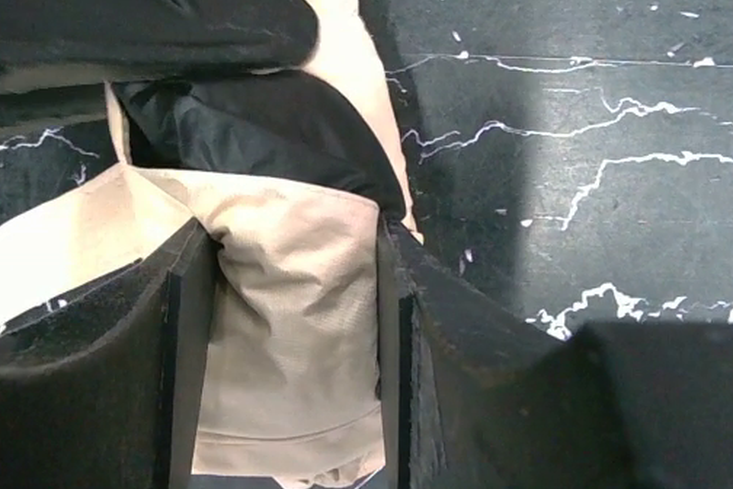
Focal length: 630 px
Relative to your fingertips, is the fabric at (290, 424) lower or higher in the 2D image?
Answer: lower
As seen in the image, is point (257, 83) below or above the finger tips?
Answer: above
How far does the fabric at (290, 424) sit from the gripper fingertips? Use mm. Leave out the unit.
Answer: 43
